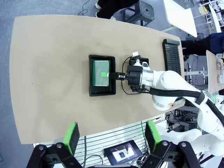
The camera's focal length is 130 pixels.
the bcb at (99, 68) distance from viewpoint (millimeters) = 559
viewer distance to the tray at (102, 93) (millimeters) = 603
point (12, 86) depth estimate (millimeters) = 421
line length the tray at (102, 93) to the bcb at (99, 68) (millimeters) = 123
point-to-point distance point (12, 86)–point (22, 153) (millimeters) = 1230
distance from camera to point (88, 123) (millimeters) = 589
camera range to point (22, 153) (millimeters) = 1075
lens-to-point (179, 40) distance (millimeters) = 930
